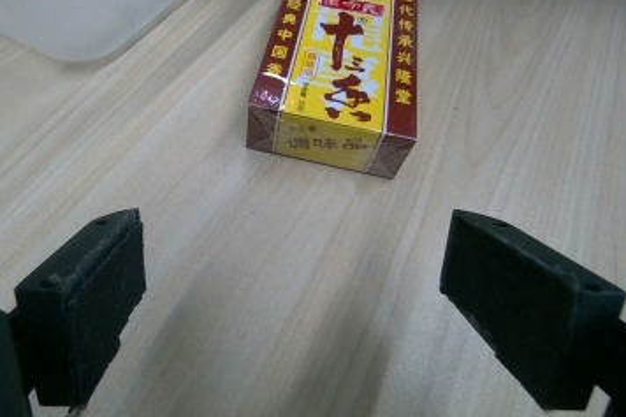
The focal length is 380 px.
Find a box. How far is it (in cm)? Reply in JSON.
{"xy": [331, 104], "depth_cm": 13.4}
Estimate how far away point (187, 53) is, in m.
0.177
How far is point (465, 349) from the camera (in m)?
0.118
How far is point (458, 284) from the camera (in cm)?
8.8
